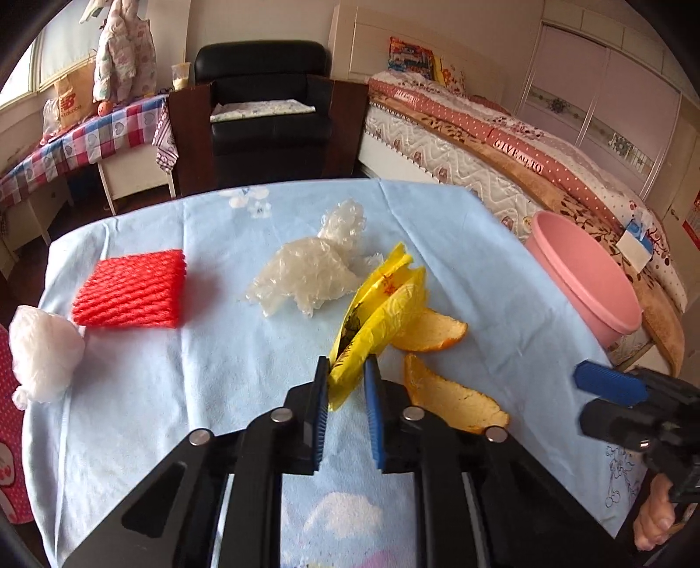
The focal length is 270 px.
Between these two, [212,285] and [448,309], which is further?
[448,309]

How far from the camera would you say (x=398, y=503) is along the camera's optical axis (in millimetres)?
109

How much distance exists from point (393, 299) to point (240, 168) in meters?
1.226

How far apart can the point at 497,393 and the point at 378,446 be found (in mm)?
132

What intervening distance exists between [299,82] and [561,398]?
5.839ft

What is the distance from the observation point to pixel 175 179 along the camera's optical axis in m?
1.030

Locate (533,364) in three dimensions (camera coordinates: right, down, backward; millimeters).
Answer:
(150, 55, -177)

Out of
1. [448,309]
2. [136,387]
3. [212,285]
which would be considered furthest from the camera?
[448,309]

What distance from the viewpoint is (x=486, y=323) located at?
0.198 meters

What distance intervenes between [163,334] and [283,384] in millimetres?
89

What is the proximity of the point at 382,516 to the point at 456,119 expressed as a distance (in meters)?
1.073

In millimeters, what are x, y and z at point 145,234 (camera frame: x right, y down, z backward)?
(-187, -58, -193)

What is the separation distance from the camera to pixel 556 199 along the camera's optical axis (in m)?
0.518

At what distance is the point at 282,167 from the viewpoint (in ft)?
3.820

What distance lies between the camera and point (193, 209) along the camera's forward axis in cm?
21.8

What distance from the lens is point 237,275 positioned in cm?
19.0

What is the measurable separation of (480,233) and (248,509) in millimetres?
323

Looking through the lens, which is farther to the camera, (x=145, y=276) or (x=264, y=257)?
(x=264, y=257)

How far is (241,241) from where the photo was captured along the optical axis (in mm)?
213

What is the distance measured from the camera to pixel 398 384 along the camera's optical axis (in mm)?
97

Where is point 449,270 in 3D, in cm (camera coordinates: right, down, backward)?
(9.1, -2.4, -23.1)

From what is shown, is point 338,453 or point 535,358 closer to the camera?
point 338,453

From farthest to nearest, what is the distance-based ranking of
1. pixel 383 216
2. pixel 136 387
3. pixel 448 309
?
1. pixel 383 216
2. pixel 448 309
3. pixel 136 387
